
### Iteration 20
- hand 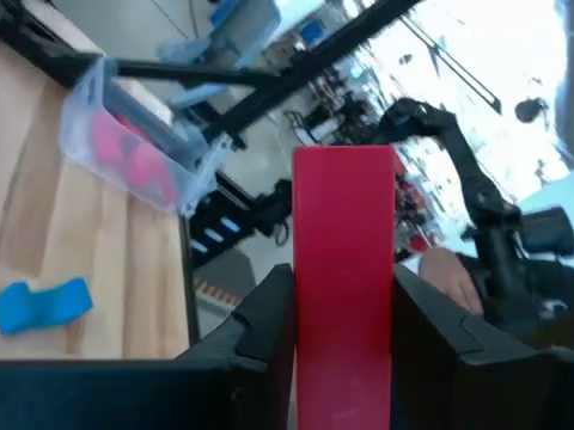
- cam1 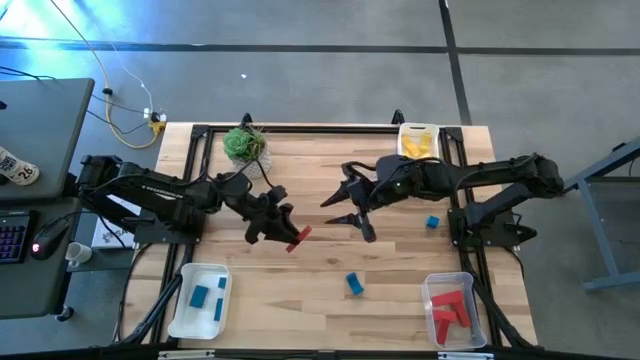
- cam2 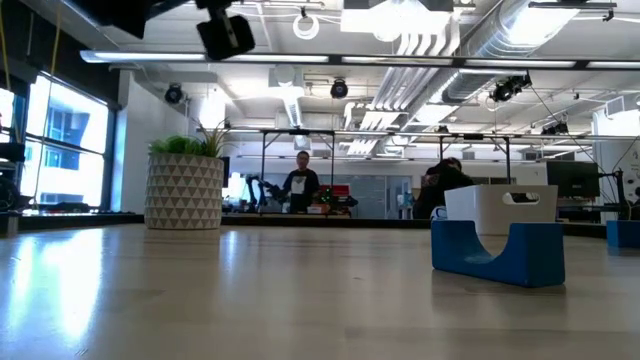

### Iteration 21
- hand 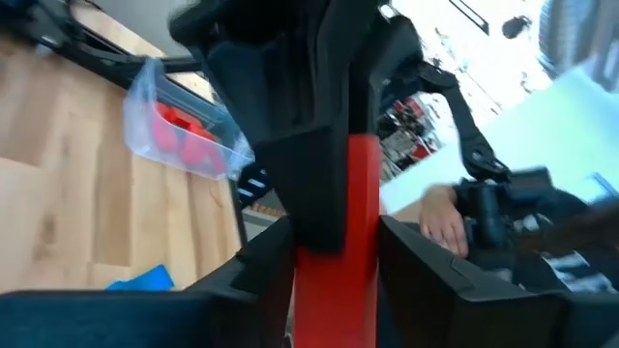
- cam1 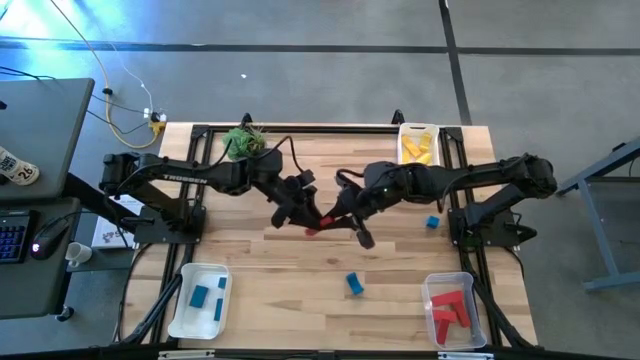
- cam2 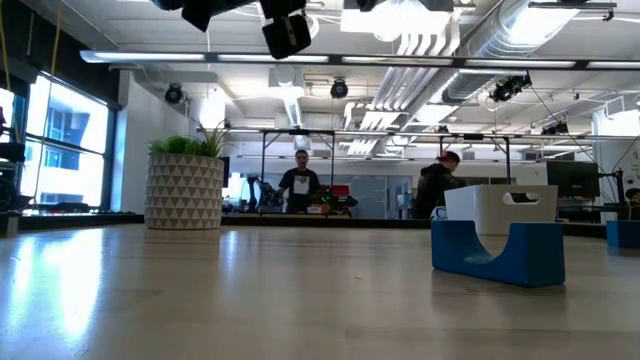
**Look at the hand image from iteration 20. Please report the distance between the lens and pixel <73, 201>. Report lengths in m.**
approximately 0.432m

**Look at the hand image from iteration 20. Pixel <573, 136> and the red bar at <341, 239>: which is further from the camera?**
pixel <573, 136>

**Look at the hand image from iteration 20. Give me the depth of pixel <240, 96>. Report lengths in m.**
approximately 0.618m

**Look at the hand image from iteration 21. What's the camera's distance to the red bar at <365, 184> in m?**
approximately 0.093m

